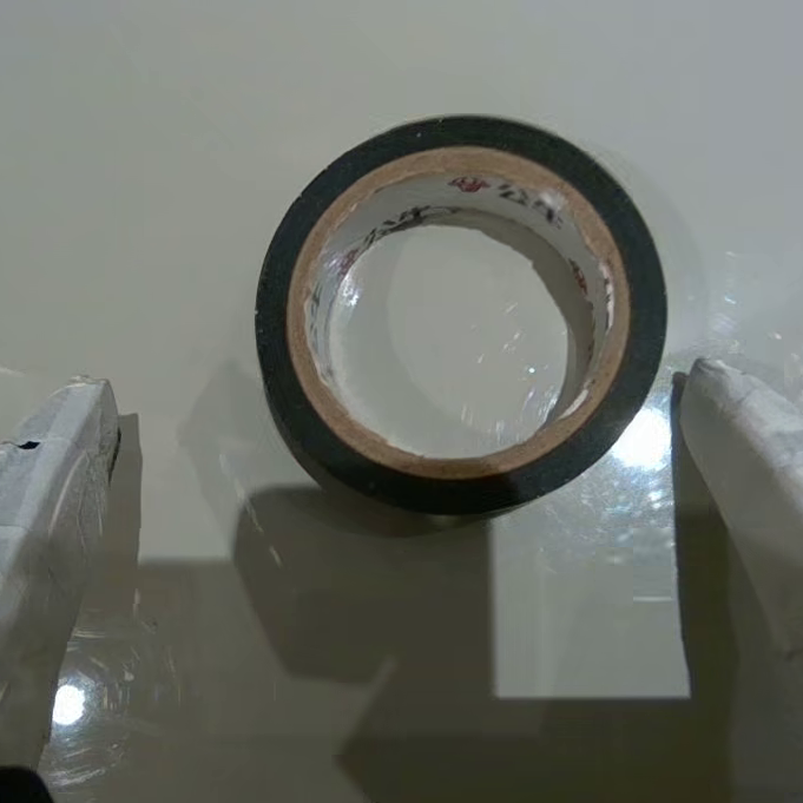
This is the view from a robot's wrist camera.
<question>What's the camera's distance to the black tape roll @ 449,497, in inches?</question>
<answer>I'd estimate 4.9 inches.</answer>
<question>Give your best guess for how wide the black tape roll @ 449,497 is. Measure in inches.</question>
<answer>I'd say 2.7 inches.</answer>
